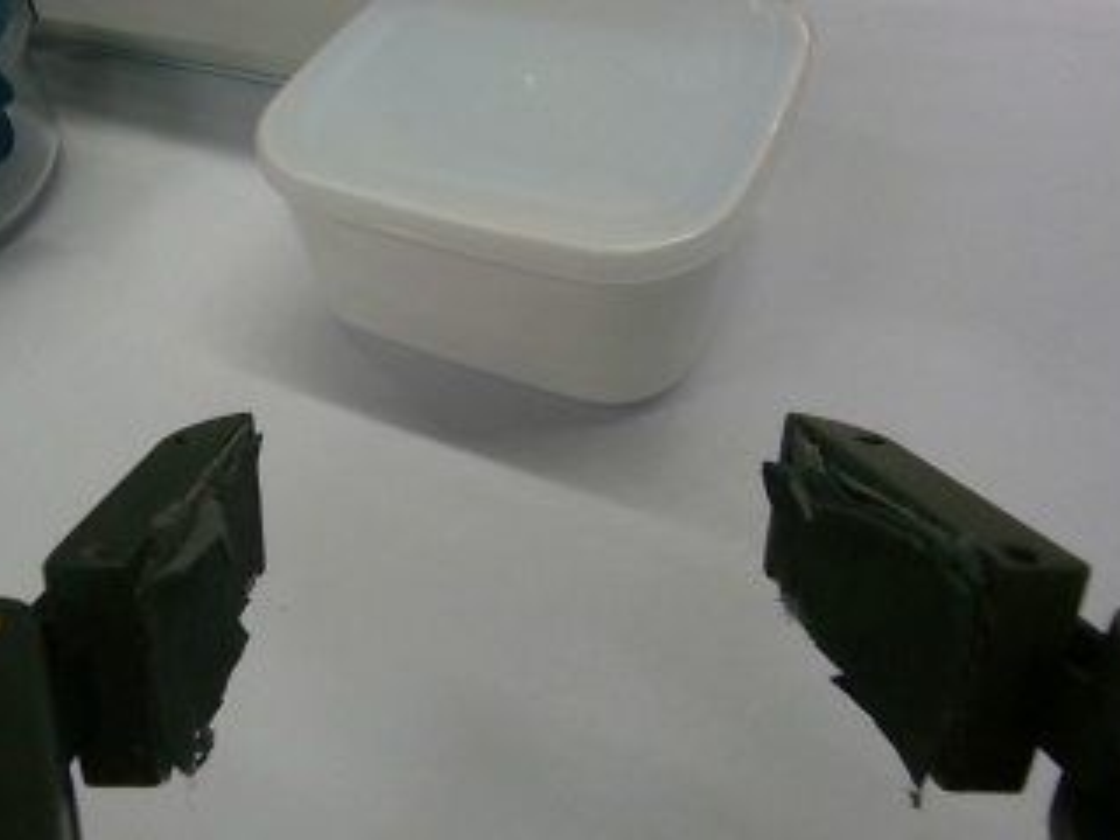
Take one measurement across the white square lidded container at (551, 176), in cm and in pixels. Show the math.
Real span: about 10.8 cm
Edges: (288, 203), (757, 203)
Span in the image = 757 - 288 = 469 px
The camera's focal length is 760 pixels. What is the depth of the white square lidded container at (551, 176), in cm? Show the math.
Distance from the camera = focal length * real span / span in the image = 760 * 10.8 / 469 = 17.5 cm
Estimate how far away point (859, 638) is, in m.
0.081
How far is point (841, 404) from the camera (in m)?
0.201
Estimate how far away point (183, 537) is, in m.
0.077
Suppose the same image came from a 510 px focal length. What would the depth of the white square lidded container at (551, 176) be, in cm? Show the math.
Distance from the camera = focal length * real span / span in the image = 510 * 10.8 / 469 = 11.7 cm
